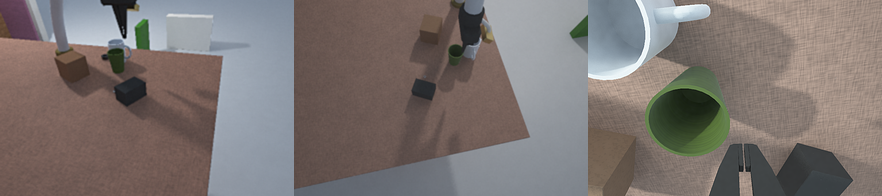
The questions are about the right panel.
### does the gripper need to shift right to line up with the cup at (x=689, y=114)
Nope

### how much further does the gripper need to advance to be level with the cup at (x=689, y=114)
106 mm

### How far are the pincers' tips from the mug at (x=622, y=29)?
184 mm

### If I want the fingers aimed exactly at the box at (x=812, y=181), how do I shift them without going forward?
97 mm right, 125 mm down

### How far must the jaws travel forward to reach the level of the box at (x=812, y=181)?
92 mm

